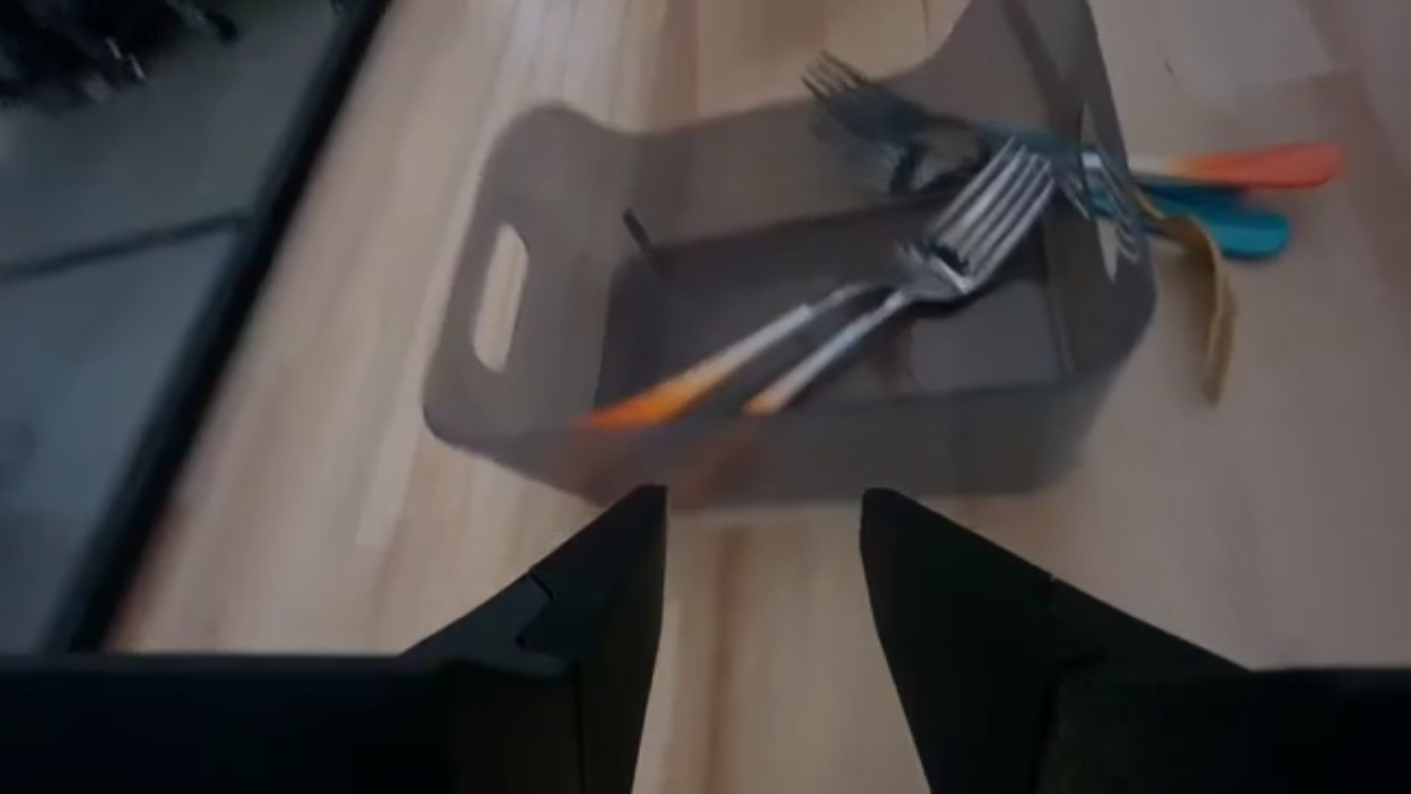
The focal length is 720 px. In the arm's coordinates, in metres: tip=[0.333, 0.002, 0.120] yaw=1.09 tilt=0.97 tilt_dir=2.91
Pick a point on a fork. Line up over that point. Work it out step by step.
Fork: at (949, 261)
Spot straight below the gripper: (893, 690)
Error right in the image ~ 0.042 m
Error up in the image ~ 0.142 m
Image right, in the arm's axes = (cos(yaw), sin(yaw)) = (cos(1.09), sin(1.09)) = (0.462, 0.887)
Image up, in the arm's axes = (-sin(yaw), cos(yaw)) = (-0.887, 0.462)
Move = error right * image right + error up * image up = 0.042 * (0.462, 0.887) + 0.142 * (-0.887, 0.462) = (-0.107, 0.103) m
New position = tip + move = (0.333, 0.002) + (-0.107, 0.103) = (0.226, 0.105) m
Length of the move = sqrt((-0.107)**2 + 0.103**2) = 0.149 m
Lined up to begin with (within 0.02 m)? 0.149 >= 0.02, so no
